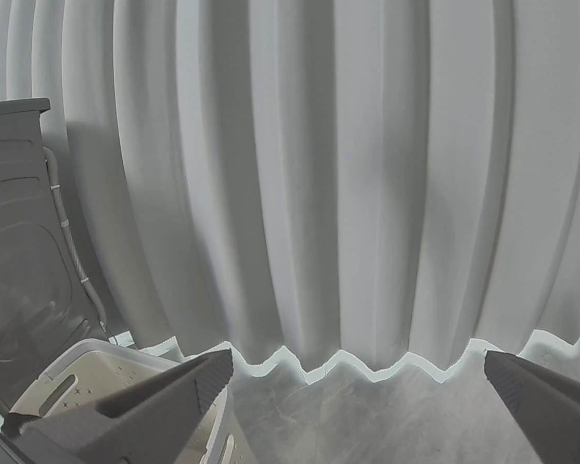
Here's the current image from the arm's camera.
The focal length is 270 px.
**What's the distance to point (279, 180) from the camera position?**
23 in

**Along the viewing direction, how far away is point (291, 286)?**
26 in

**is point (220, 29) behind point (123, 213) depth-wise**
no

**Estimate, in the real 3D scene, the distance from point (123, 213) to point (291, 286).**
22 in

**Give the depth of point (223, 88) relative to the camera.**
21 in

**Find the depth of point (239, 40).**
21 in

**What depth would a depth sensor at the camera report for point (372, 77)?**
18 in

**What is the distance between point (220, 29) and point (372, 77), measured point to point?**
13 in

